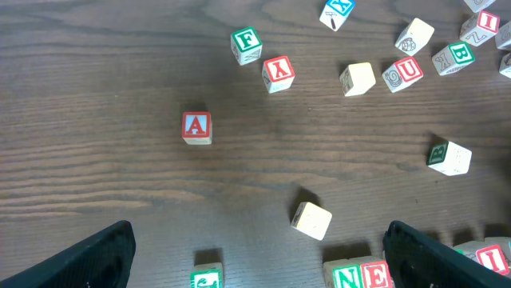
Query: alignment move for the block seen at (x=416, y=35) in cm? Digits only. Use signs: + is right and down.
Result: [21.2, -5.2]
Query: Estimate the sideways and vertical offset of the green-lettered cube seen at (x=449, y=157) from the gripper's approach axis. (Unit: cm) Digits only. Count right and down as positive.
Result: [22.7, 7.5]
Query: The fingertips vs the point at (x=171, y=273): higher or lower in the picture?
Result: Higher.
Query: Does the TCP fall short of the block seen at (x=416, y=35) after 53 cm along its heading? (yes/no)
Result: No.
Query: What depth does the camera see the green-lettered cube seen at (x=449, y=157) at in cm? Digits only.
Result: 30.3
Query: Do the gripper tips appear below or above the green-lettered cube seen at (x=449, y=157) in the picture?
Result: Below.
